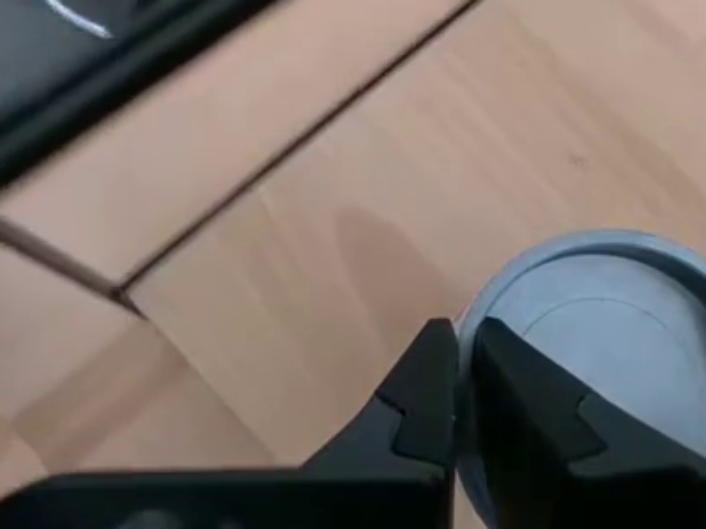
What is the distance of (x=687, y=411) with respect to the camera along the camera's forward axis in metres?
0.10

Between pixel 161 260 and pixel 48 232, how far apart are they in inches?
3.00

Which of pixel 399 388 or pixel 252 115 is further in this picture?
pixel 252 115

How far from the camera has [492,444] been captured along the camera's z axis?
0.09 metres

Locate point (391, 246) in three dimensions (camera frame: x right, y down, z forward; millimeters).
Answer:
(12, -5, 174)

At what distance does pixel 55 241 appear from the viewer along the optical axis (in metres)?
0.22

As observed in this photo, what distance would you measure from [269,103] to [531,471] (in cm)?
19.5

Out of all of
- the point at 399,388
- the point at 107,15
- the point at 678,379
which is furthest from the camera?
the point at 107,15

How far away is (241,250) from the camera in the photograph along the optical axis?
173mm

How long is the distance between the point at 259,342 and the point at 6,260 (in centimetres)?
11.4

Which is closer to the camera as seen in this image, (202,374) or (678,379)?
(678,379)

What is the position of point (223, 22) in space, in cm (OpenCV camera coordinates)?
(-5.3, -10.0, 24.0)

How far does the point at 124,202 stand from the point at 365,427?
0.19 metres

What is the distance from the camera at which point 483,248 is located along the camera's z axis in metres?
0.17

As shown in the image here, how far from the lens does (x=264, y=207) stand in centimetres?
17.6

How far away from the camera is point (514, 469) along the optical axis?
3.04 inches

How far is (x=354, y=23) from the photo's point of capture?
0.24 meters
